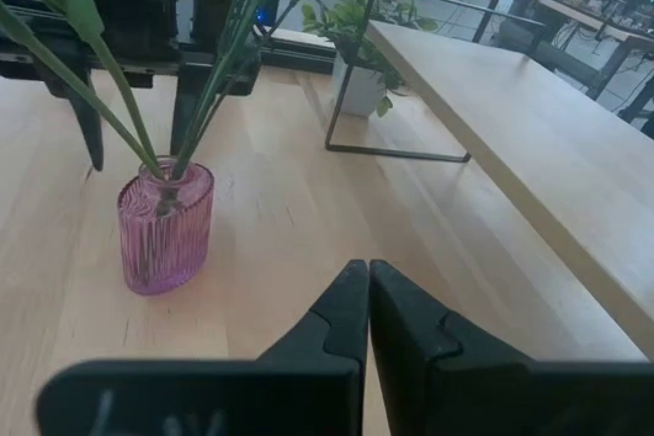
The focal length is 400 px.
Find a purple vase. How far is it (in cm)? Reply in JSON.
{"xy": [163, 207], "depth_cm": 24.0}
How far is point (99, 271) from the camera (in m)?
0.263
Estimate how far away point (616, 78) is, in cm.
303.6
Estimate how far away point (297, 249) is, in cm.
32.8
